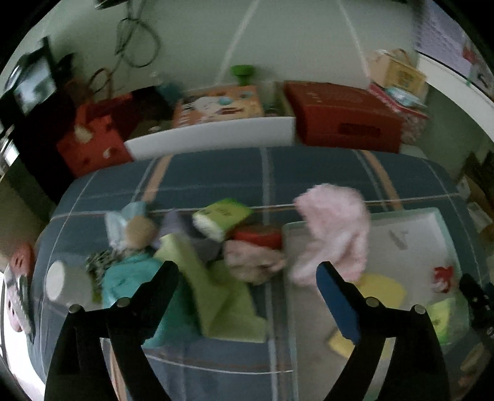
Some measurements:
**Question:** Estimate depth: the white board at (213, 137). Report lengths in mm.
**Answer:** 384

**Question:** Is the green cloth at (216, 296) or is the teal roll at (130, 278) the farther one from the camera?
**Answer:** green cloth

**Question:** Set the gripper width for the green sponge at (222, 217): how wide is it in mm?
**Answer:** 62

